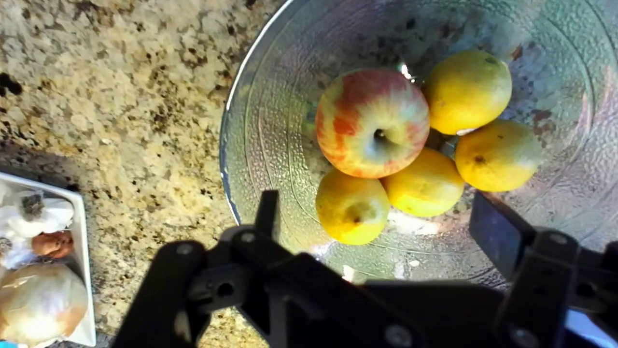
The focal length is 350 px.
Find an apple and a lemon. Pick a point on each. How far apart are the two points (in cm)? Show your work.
Apple: pixel (372, 116), depth: about 23.3 cm
Lemon: pixel (469, 85), depth: about 24.1 cm
Offset in the image plane: about 7.1 cm
Depth offset = 24.1 - 23.3 = 0.8 cm
Distance = sqrt(offset in the image plane^2 + depth offset^2) = sqrt(7.1^2 + 0.8^2) = 7.1 cm
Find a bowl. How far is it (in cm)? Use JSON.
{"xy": [325, 37], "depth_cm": 25.9}
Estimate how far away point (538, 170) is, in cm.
32.0
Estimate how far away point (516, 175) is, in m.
0.257
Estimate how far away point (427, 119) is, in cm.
25.0
